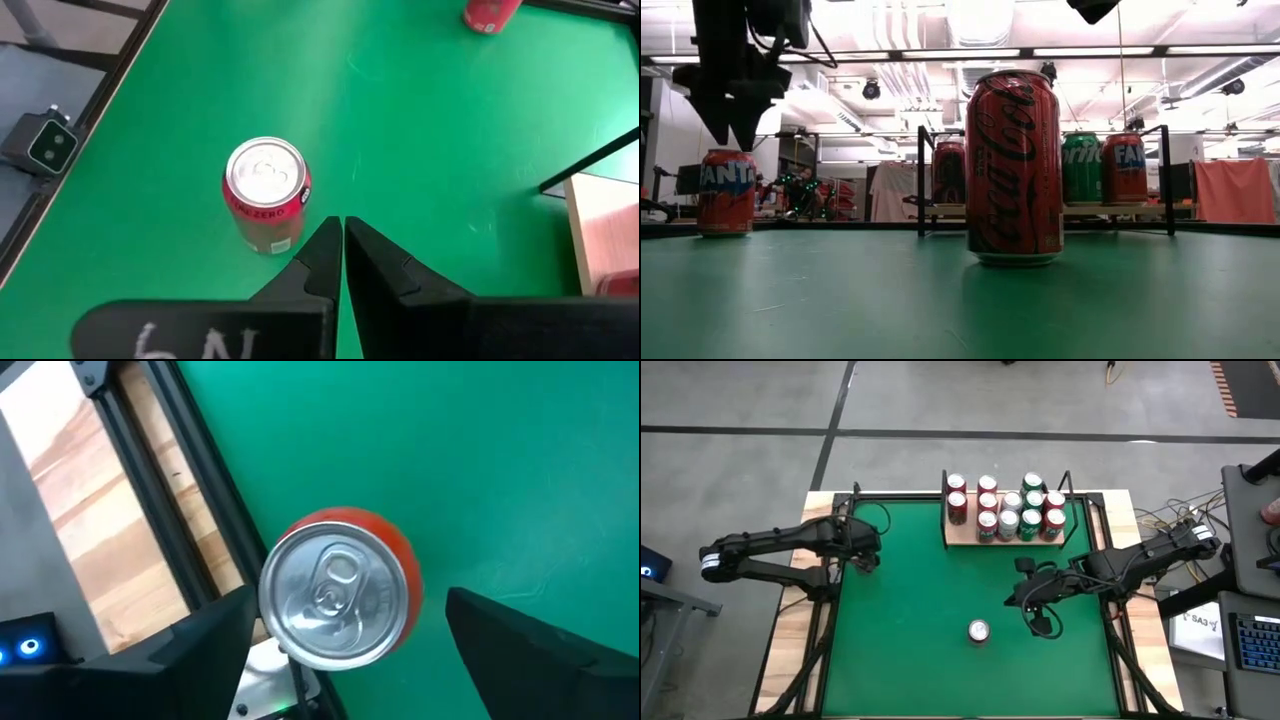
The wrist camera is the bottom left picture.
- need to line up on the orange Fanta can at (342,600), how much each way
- 0.3 centimetres left, then 0.3 centimetres down.
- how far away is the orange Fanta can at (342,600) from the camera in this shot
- 11.4 centimetres.
